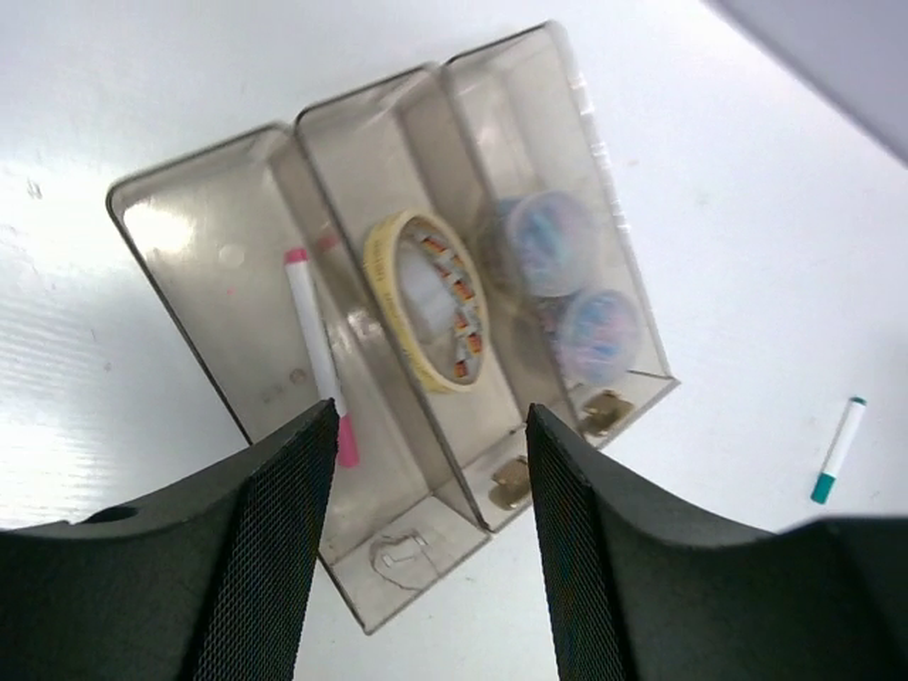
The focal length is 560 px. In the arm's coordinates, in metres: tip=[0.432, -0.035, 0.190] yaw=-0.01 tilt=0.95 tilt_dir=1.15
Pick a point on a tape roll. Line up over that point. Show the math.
Tape roll: pixel (395, 233)
Where the gripper would land: (290, 366)
Error right in the image ≈ 0.042 m
Error up in the image ≈ 0.068 m
Image right, in the arm's axes = (cos(yaw), sin(yaw)) = (cos(-0.01), sin(-0.01)) = (1.000, -0.010)
Image up, in the arm's axes = (-sin(yaw), cos(yaw)) = (0.010, 1.000)
Move = error right × image right + error up × image up = 0.042 × (1.000, -0.010) + 0.068 × (0.010, 1.000) = (0.043, 0.068) m
New position = tip + move = (0.432, -0.035) + (0.043, 0.068) = (0.475, 0.033) m
Length of the move = √(0.043² + 0.068²) = 0.080 m
Lined up before the move (within 0.02 m)? 0.080 ≥ 0.02, so no
